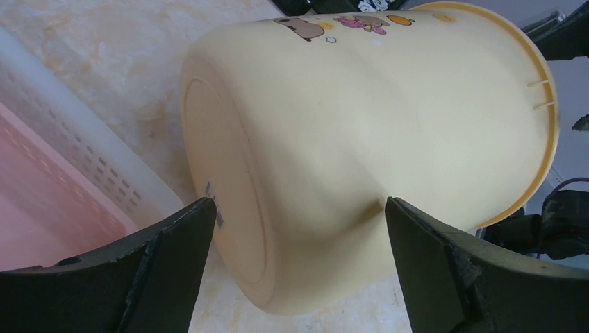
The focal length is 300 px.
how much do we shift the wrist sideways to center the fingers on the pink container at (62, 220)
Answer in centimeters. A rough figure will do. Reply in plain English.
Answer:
The arm's lateral step to align the jaws with the pink container at (62, 220) is 20 centimeters left.
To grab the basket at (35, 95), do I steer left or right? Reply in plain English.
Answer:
For alignment with the basket at (35, 95), the direction of travel is left.
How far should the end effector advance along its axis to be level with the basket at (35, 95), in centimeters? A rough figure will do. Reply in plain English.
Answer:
Looking down the gripper's axis, the fingertips are behind the basket at (35, 95) by 7 centimeters.
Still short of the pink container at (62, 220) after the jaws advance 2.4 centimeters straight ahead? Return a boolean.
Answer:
true
